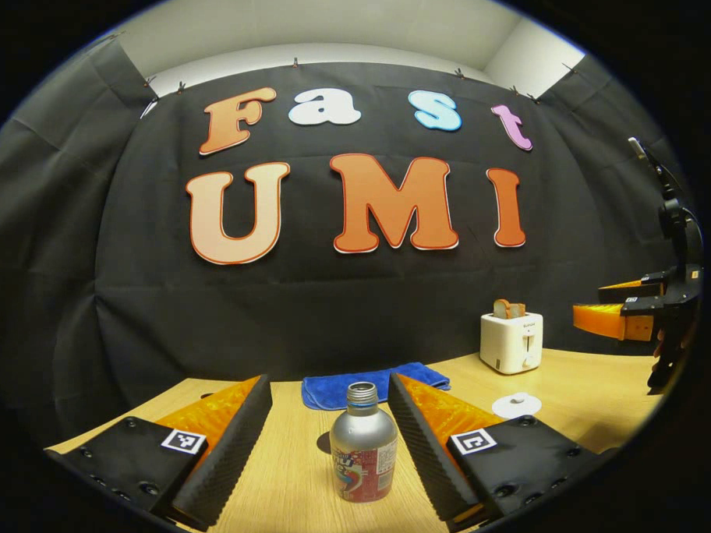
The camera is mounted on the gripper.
Query: Check whether the distance from the camera to the spot at pixel column 290, row 416 is below 80 centimeters. True or false?
Result: true
Query: I need to know if the spot at pixel column 372, row 295 is closer than 140 centimeters to the camera. True or false?
Result: true
Query: How far is it from the spot at pixel column 390, row 255 over to the spot at pixel column 513, row 347? Answer in cm. Reply in plain English.
Result: Around 42 centimeters.
Query: Give me the depth of the spot at pixel column 513, row 347. Answer in cm. Reply in plain English.
Result: Looks like 49 centimeters.
Query: Estimate the camera's range to the spot at pixel column 254, row 393. Answer in cm. Reply in plain English.
Result: Maybe 11 centimeters.
Query: how far away is the spot at pixel column 390, row 255 from the camera in this shot
Answer in cm. Reply in plain English.
Result: Maybe 64 centimeters.
Query: What depth would a depth sensor at the camera report for the spot at pixel column 537, row 275? Answer in cm. Reply in plain English.
Result: 72 centimeters, roughly.
